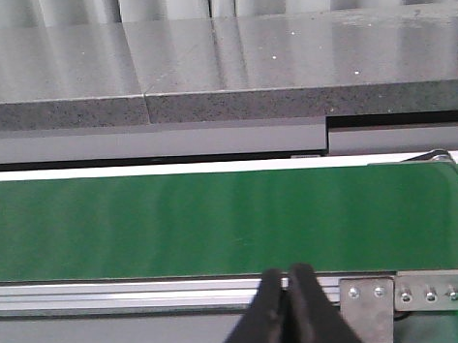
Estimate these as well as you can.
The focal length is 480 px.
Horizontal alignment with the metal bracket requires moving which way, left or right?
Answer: right
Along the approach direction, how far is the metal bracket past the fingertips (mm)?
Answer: 151 mm
